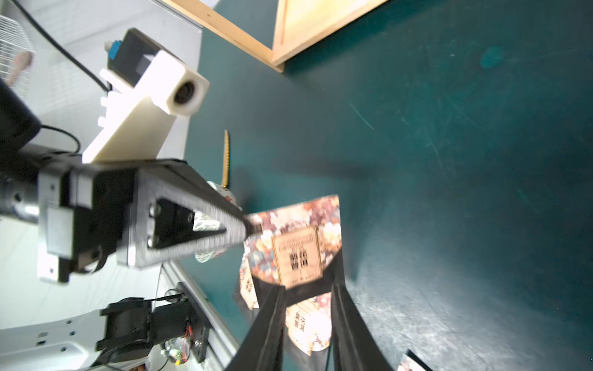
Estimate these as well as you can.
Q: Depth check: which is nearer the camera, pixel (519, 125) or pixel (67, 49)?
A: pixel (519, 125)
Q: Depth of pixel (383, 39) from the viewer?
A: 0.214m
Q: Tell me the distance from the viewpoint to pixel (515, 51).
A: 0.140m
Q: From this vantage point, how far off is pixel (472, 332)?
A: 0.135m
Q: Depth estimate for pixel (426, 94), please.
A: 0.176m
